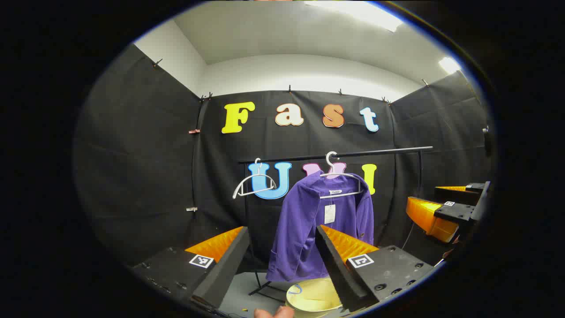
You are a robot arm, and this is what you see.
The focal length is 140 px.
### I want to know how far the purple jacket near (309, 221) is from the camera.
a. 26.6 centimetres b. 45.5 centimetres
b. 45.5 centimetres

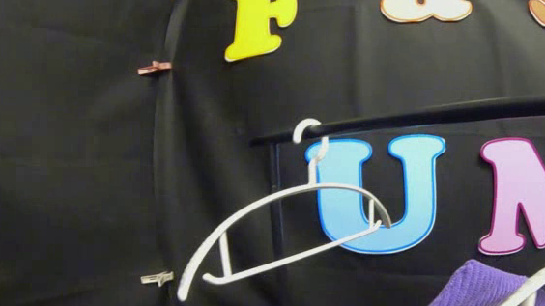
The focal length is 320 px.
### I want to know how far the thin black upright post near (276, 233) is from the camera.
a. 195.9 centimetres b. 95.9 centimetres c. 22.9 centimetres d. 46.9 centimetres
d. 46.9 centimetres

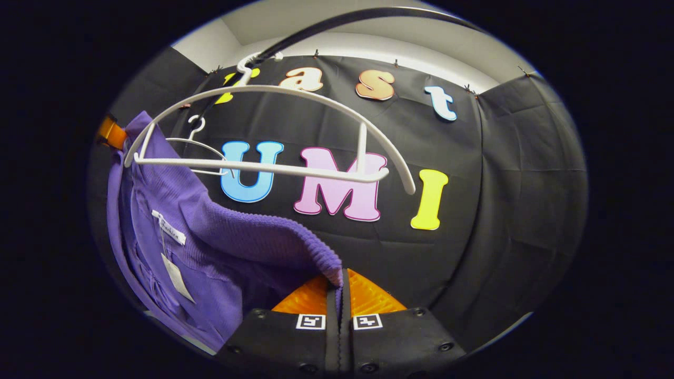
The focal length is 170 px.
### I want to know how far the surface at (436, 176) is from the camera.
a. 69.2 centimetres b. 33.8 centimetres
a. 69.2 centimetres

